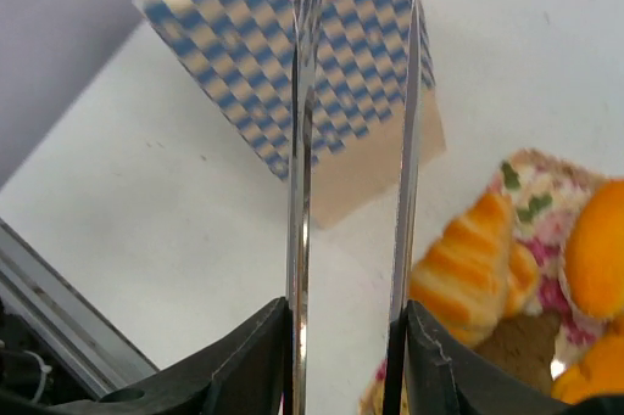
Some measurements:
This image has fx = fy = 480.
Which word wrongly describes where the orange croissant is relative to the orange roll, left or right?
Right
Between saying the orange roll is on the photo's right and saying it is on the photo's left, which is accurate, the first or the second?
The first
